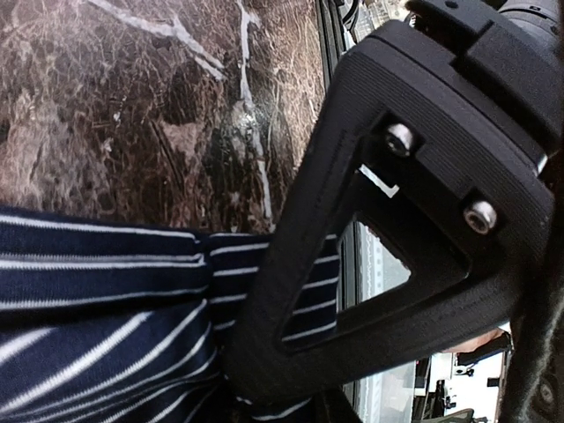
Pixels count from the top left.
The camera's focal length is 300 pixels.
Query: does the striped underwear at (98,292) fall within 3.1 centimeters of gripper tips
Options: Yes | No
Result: No
